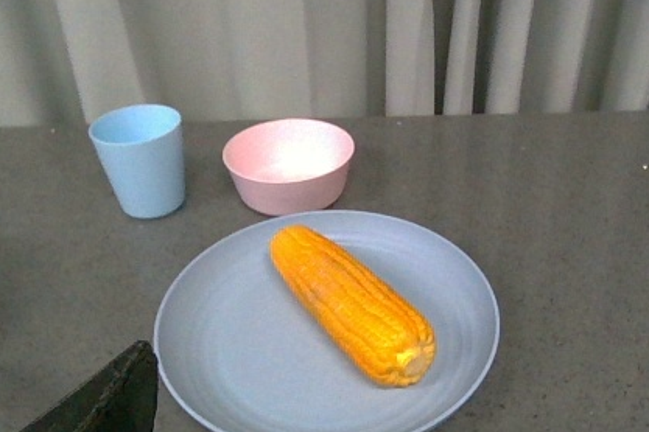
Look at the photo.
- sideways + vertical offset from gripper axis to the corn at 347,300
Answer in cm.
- Shift 1.6 cm to the left and 17.2 cm down.
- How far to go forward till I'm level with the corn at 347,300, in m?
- 0.237 m ahead.
